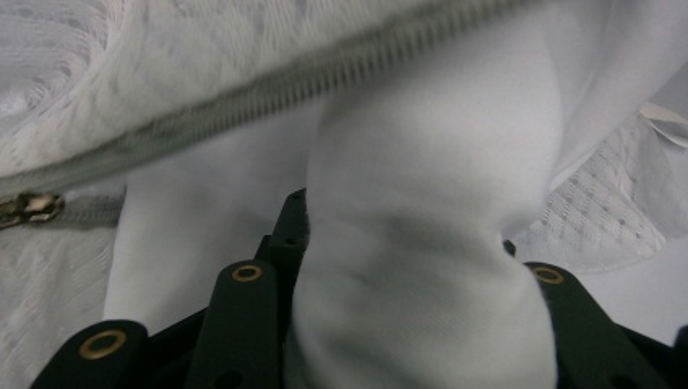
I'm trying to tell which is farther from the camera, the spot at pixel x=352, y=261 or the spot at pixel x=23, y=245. The spot at pixel x=23, y=245
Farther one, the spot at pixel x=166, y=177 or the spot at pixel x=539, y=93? The spot at pixel x=166, y=177
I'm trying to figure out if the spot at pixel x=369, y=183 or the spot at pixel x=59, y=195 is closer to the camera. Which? The spot at pixel x=369, y=183
